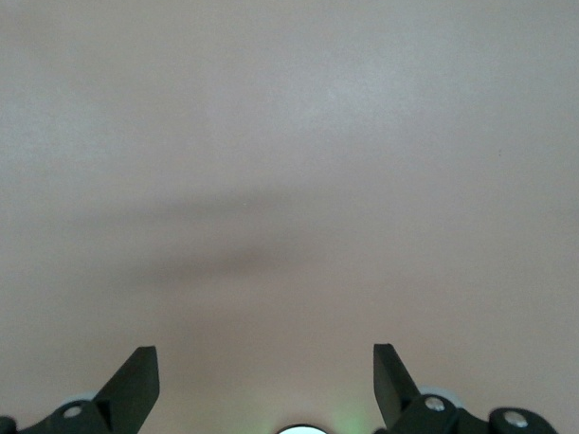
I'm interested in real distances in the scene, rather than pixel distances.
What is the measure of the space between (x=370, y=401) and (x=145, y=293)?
474 millimetres

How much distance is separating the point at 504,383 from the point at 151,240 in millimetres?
709

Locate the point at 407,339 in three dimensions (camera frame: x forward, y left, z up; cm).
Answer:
(67.5, -21.7, -22.7)

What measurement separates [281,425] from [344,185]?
1.613 feet

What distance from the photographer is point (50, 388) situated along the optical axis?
0.714m

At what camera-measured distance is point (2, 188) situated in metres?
0.630

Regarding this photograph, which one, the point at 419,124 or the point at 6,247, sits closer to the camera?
the point at 419,124

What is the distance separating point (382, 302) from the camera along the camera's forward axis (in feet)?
2.165

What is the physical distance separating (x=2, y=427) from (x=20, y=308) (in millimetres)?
729

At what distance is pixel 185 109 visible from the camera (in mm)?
595

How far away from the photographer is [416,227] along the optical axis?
2.063 feet

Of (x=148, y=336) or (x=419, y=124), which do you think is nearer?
(x=419, y=124)

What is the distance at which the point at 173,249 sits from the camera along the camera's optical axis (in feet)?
2.125

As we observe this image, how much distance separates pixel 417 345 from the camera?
67.7 cm

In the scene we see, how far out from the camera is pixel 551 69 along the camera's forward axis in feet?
1.863

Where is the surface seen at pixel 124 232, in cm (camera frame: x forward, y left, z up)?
(64.3, 29.0, -2.8)

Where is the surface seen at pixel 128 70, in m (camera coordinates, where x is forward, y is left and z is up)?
(0.584, 0.258, 0.235)

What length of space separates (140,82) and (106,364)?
0.524 metres

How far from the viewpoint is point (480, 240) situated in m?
0.630

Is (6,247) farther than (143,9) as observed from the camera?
Yes

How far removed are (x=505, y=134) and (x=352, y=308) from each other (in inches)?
15.34

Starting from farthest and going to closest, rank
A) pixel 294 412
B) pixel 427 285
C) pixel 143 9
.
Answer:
pixel 294 412, pixel 427 285, pixel 143 9

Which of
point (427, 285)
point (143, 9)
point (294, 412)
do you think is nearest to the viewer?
point (143, 9)
